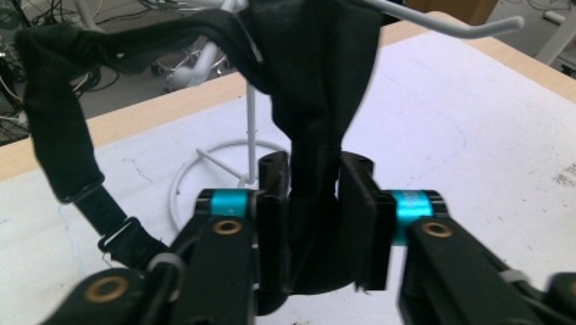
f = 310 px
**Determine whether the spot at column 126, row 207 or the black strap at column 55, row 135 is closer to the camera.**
The black strap at column 55, row 135

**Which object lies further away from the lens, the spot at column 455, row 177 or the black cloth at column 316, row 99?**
The spot at column 455, row 177

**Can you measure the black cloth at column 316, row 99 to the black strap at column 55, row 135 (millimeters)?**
About 79 mm

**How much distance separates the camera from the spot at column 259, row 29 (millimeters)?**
About 86 mm

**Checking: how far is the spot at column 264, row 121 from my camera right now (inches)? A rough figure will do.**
About 14 in

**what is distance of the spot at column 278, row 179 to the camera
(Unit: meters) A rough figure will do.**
About 0.09 m

